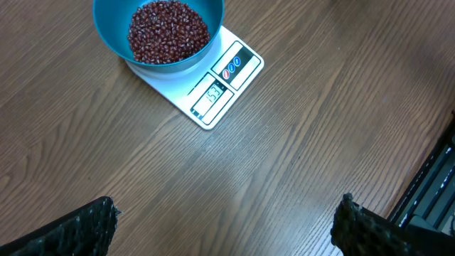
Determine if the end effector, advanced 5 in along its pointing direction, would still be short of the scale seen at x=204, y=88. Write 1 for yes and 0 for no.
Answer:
1
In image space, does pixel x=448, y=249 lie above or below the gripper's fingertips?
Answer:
In the photo, pixel x=448, y=249 is below the gripper's fingertips.
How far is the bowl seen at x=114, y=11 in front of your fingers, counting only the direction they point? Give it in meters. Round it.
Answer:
I'd say 0.29 m.
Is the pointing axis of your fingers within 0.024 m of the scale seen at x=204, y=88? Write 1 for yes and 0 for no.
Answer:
0
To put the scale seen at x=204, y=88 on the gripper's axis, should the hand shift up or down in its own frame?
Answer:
It's down.
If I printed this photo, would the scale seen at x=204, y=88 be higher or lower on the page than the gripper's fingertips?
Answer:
In the photo, the scale seen at x=204, y=88 appears higher than the gripper's fingertips.
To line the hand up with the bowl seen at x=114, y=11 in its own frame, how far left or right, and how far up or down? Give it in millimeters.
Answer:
Move 160 mm to the left and 78 mm up.
